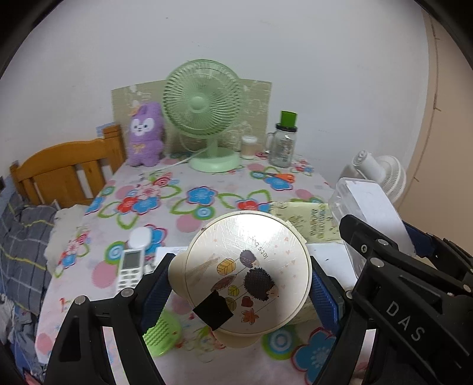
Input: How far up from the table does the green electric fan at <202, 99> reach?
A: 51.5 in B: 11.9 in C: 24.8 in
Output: B: 11.9 in
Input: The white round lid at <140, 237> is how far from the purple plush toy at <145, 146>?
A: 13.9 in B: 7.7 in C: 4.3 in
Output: A: 13.9 in
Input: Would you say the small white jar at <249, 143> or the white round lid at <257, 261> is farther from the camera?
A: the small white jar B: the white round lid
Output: A: the small white jar
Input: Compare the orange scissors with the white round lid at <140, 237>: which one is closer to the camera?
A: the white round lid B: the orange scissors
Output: A: the white round lid
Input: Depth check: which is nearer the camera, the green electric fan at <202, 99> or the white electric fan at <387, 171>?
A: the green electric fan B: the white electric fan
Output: A: the green electric fan
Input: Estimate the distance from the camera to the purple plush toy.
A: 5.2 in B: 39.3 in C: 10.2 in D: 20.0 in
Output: D: 20.0 in
